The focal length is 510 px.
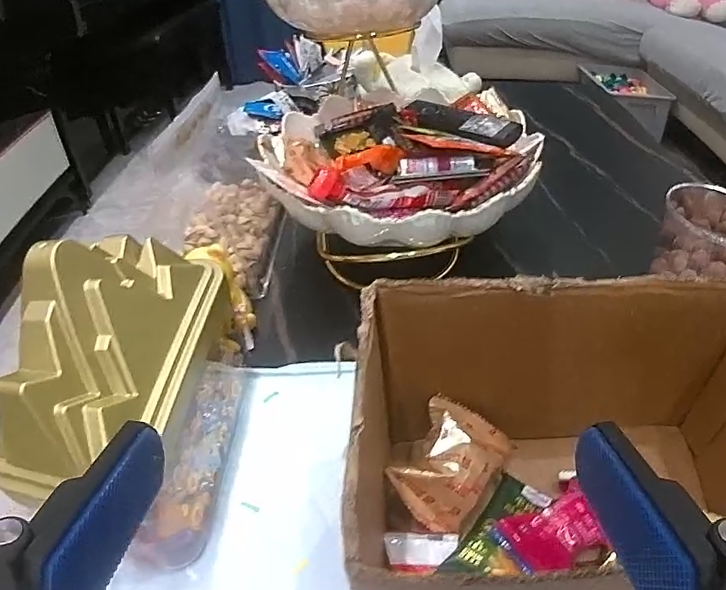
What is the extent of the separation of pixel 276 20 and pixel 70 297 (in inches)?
94.62

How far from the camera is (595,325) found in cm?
25.6

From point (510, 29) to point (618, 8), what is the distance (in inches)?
18.97

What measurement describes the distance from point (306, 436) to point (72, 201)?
154.6cm

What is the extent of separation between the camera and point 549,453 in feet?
1.062

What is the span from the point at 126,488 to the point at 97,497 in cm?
1.1

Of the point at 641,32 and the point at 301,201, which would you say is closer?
the point at 301,201

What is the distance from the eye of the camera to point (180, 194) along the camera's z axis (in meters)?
0.430

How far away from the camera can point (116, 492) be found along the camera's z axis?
0.273 ft

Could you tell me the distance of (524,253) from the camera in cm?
50.9

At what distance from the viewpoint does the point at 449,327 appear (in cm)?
26.6

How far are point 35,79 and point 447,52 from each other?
1449 millimetres

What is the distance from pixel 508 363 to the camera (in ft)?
0.925

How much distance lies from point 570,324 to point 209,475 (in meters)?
0.251

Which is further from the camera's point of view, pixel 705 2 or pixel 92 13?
pixel 705 2

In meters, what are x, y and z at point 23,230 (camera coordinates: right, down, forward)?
(-0.991, -0.181, 1.220)

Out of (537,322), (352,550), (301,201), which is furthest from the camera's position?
(301,201)

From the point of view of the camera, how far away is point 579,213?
0.558m

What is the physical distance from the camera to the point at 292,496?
0.327m

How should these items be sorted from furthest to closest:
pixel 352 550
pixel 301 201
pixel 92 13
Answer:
1. pixel 92 13
2. pixel 301 201
3. pixel 352 550

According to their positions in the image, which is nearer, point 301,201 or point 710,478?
point 710,478

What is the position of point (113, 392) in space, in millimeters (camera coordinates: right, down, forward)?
(-140, 56, 255)

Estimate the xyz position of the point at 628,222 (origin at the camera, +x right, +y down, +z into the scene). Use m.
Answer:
(0.316, -0.085, 0.536)
